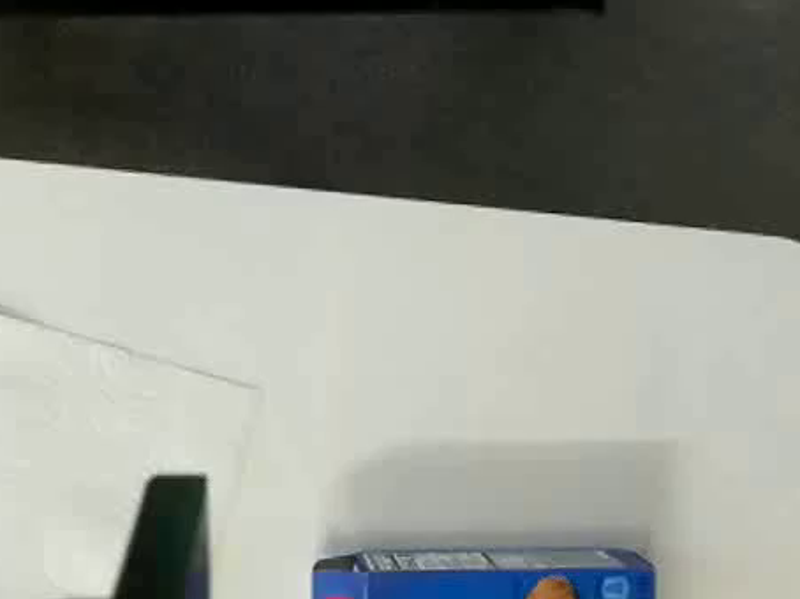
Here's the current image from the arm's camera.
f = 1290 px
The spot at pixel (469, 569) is 4 cm above the work surface.
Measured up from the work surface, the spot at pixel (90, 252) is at 0 cm.
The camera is 63 cm above the work surface.
